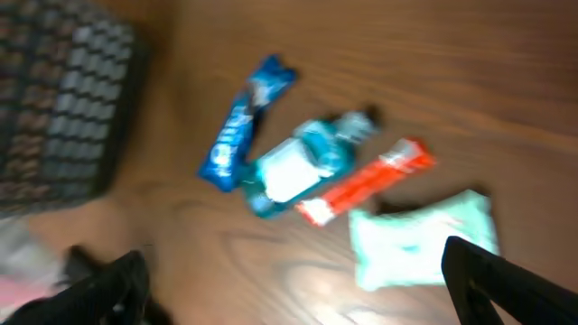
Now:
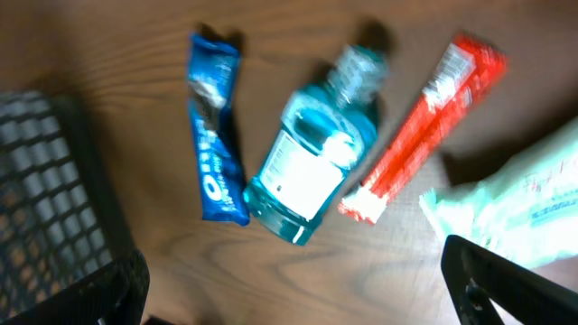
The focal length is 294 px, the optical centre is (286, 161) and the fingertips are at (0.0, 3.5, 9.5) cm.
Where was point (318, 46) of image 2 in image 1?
[337, 102]
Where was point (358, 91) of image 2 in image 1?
[348, 136]
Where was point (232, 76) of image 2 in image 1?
[279, 92]
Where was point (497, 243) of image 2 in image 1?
[382, 259]
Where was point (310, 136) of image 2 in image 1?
[309, 149]
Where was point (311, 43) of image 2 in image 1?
[334, 98]
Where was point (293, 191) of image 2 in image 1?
[278, 179]
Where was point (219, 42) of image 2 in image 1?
[283, 70]
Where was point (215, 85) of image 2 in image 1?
[265, 91]
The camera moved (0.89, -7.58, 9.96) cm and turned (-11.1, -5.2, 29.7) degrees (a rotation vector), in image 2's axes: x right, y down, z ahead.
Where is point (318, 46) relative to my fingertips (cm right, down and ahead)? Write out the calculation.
Same point in image 1: (337, 102)
Lens distortion: small
With the camera's turn undone = (337, 102) rotated by (11.1, 5.2, -29.7) degrees = (314, 14)
Disparity in y = 14 - 46 = -32 px
Pixels from centre = 14 - 161 = -147 px
Depth = (focal length * move down - pixels from centre * move ahead) / disparity = (294 * (-7.58) - (-147) * 9.96) / (-32) = (-2228.52 - (-1464.12)) / (-32) = -764.4 / (-32) = 23.9 cm
Right of the camera = (x - centre x) * depth / focal length = (318 - 286) * 23.9 / 294 = 2.6 cm
Down from the camera = (y - centre y) * depth / focal length = (46 - 161) * 23.9 / 294 = -9.3 cm
Offset = (right, down, depth) - fingertips = (2.6, -9.3, 23.9) - (0.0, 3.5, 9.5) = (2.6, -12.8, 14.4) cm
Between the fingers? no
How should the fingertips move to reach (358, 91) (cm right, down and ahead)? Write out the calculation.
Same point in image 1: (348, 136)
Lens distortion: small
With the camera's turn undone = (348, 136) rotated by (11.1, 5.2, -29.7) degrees = (342, 41)
Disparity in y = 41 - 91 = -50 px
Pixels from centre = 41 - 161 = -120 px
Depth = (focal length * move down - pixels from centre * move ahead) / disparity = (294 * (-7.58) - (-120) * 9.96) / (-50) = (-2228.52 - (-1195.2)) / (-50) = -1033.32 / (-50) = 20.7 cm
Right of the camera = (x - centre x) * depth / focal length = (358 - 286) * 20.7 / 294 = 5.1 cm
Down from the camera = (y - centre y) * depth / focal length = (91 - 161) * 20.7 / 294 = -4.9 cm
Offset = (right, down, depth) - fingertips = (5.1, -4.9, 20.7) - (0.0, 3.5, 9.5) = (5.1, -8.4, 11.2) cm
Between the fingers? no
